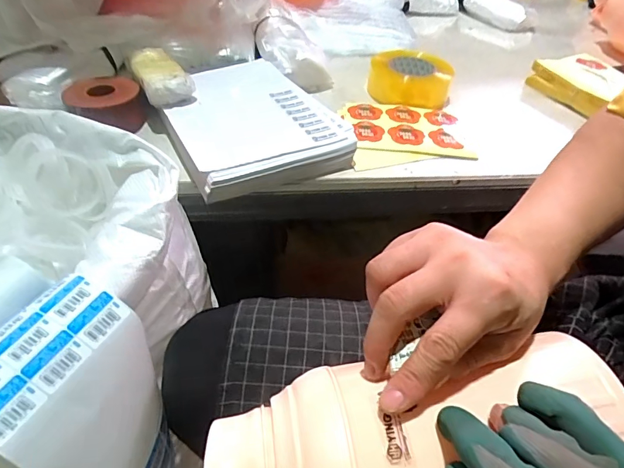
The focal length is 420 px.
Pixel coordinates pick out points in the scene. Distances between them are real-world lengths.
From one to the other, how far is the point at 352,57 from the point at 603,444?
790 mm

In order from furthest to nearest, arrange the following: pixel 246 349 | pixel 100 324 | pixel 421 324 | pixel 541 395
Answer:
pixel 246 349 > pixel 100 324 > pixel 421 324 > pixel 541 395

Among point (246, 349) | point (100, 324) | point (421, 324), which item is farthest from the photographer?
point (246, 349)

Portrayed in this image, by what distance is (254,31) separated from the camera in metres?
0.823

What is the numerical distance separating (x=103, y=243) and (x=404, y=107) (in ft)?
1.666

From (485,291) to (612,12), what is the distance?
1.010 meters

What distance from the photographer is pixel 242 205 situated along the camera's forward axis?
57.1cm

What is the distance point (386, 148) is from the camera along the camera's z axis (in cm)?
60.6

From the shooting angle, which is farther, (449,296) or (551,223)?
(551,223)

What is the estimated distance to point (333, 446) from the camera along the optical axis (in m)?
0.257

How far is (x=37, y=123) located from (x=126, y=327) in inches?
10.70

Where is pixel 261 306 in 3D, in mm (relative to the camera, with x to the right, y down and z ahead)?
(-45, 65, 377)

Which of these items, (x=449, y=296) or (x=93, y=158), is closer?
(x=449, y=296)

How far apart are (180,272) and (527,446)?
32.5cm

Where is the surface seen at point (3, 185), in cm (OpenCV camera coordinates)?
(-30.5, -4.8, 41.8)

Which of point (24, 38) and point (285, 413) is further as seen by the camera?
point (24, 38)

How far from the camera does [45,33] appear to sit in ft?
2.070

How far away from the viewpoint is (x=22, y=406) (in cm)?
26.2

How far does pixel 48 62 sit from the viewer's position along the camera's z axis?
2.279 feet

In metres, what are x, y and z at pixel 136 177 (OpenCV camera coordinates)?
(-0.171, -0.055, 0.412)

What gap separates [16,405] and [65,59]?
0.638 metres

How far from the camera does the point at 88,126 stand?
43.2 cm

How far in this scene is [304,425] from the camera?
27.2 centimetres
